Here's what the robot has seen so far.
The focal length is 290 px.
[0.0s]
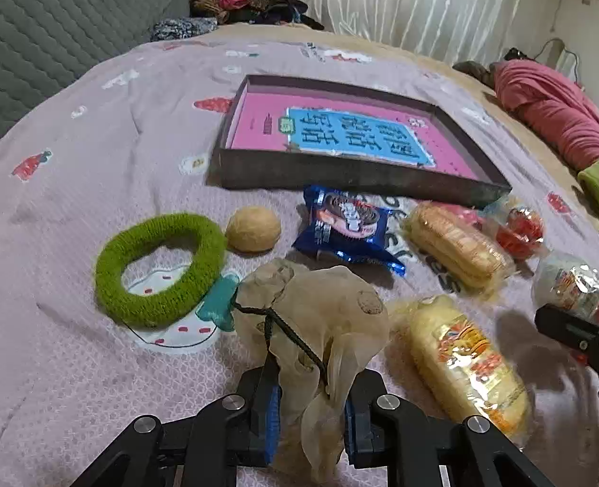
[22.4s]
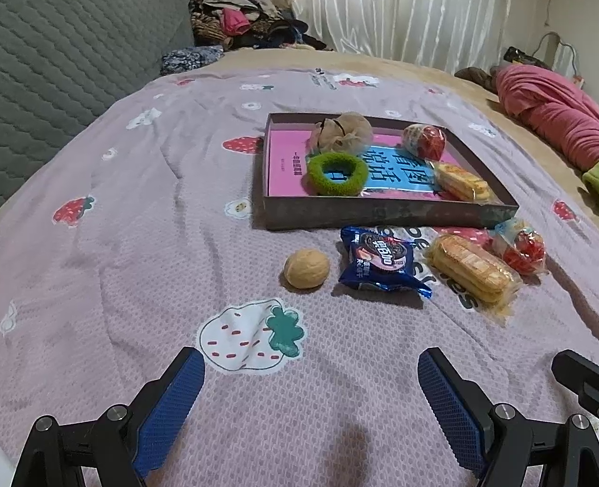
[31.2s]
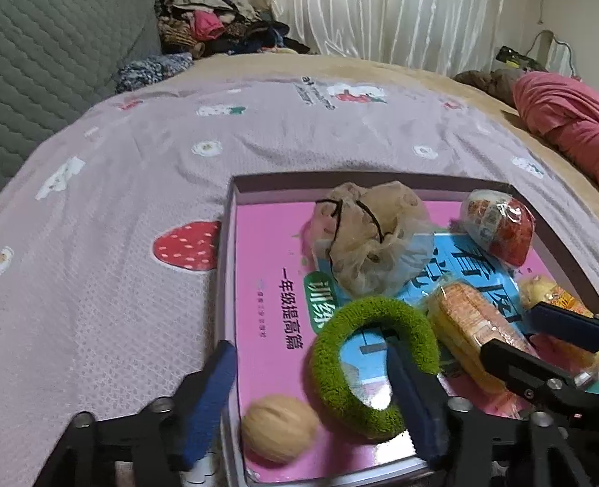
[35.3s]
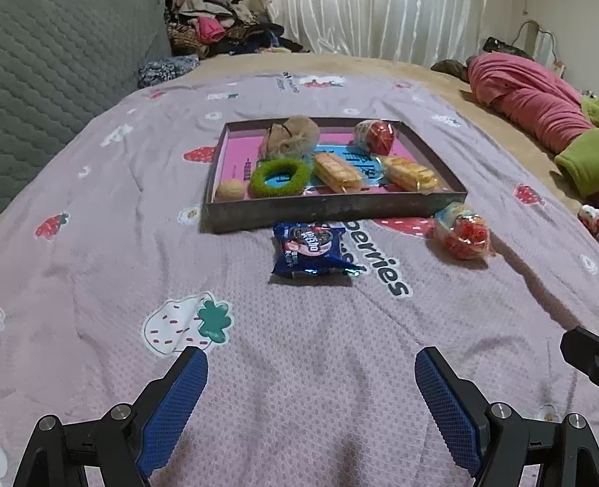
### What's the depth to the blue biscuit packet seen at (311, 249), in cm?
Approximately 24.7 cm.

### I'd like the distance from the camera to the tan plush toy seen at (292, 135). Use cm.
Approximately 39.2 cm.

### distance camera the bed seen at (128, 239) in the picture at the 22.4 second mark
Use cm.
Approximately 24.8 cm.

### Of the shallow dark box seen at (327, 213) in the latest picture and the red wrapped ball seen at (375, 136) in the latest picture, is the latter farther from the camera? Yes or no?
Yes.

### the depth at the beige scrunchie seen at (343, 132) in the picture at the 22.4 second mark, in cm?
Approximately 36.8 cm.

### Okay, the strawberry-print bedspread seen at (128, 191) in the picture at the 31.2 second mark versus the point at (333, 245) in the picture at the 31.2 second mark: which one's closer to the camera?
The point at (333, 245) in the picture at the 31.2 second mark.

